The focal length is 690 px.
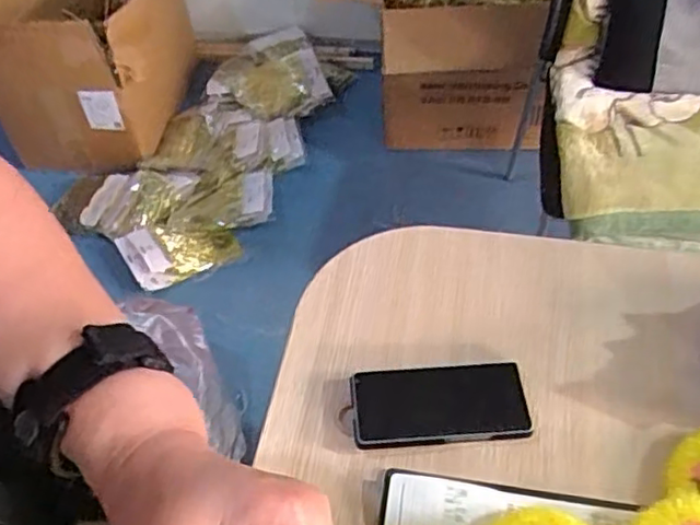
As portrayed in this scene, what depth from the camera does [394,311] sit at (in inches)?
28.85

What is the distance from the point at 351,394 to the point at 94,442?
1.290 ft

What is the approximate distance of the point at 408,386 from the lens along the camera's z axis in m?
0.660

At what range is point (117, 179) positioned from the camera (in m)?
1.770

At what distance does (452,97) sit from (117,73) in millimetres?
806

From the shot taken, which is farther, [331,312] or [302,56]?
[302,56]

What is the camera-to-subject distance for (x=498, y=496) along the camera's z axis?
593mm

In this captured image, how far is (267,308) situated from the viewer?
1.500 metres

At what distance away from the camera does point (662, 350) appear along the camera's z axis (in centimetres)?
69.1

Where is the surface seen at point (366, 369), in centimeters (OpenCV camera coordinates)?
(1.7, 10.6, 68.8)

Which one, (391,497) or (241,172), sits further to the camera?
(241,172)

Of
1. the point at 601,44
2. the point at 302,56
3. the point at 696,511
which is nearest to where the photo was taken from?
the point at 696,511

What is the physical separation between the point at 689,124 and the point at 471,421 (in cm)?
87.6

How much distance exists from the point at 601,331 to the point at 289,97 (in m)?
1.354

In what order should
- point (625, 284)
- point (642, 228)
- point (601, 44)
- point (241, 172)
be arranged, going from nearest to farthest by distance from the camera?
1. point (625, 284)
2. point (642, 228)
3. point (601, 44)
4. point (241, 172)

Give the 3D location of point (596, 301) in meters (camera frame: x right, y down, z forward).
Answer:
(0.257, 0.040, 0.720)

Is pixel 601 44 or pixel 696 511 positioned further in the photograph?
pixel 601 44

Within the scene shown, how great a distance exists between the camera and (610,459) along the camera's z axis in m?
0.625

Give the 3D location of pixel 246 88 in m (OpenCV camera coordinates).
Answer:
(-0.287, -0.484, 1.919)

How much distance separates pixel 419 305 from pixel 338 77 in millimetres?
1418

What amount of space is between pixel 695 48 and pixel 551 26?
10.06 inches

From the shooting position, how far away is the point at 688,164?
1.154 metres

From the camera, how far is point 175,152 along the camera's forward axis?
180.9 cm
